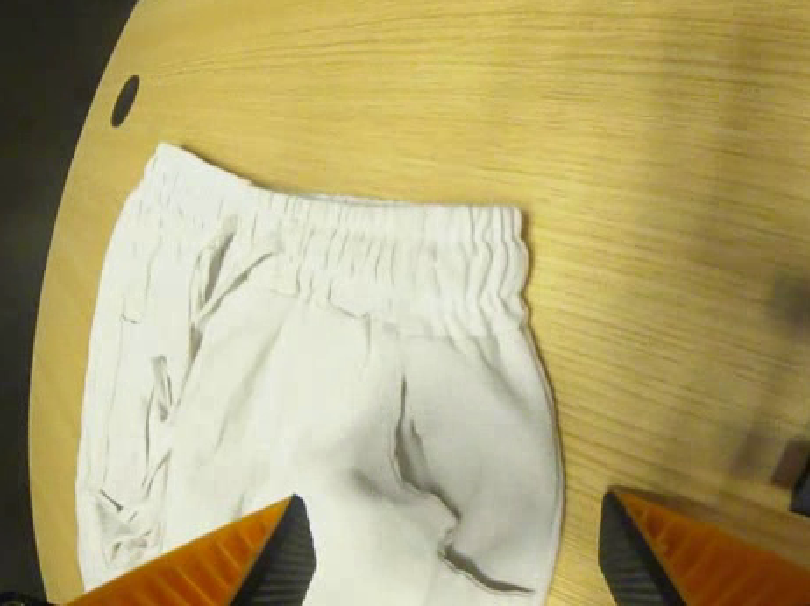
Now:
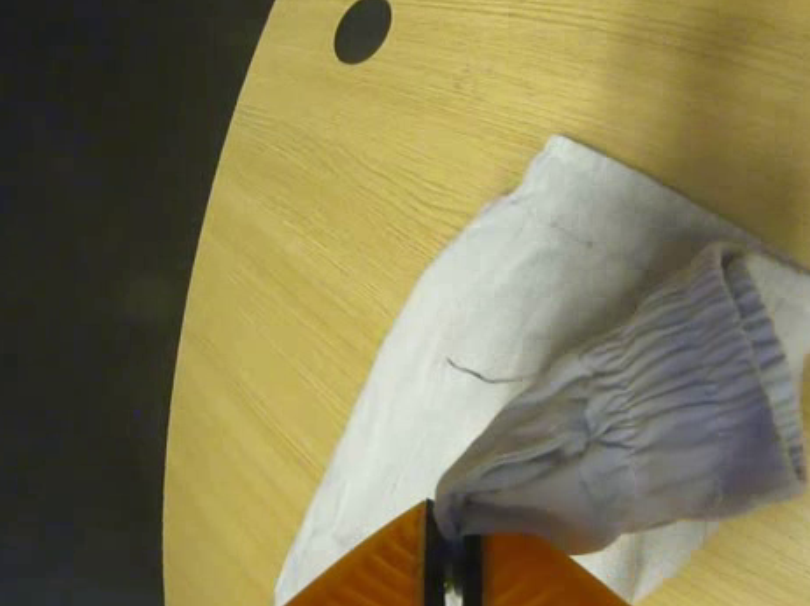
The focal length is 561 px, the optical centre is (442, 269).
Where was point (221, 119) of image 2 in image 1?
[59, 179]
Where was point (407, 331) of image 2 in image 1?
[106, 301]
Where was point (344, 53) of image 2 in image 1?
[115, 119]
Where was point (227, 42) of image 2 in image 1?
[61, 119]
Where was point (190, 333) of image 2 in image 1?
[37, 352]
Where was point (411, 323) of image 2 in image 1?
[107, 294]
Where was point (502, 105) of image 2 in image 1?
[169, 135]
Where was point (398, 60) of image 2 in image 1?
[138, 118]
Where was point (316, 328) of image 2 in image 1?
[84, 321]
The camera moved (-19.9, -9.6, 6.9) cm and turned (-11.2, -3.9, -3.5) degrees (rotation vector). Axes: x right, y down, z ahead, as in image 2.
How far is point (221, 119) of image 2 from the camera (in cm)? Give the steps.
In image 1: (59, 179)
Lens distortion: too large to triangulate
Depth by eye ≈ 45.8 cm
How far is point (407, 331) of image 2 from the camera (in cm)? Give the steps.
In image 1: (106, 301)
Lens distortion: too large to triangulate
Depth by eye ≈ 29.9 cm
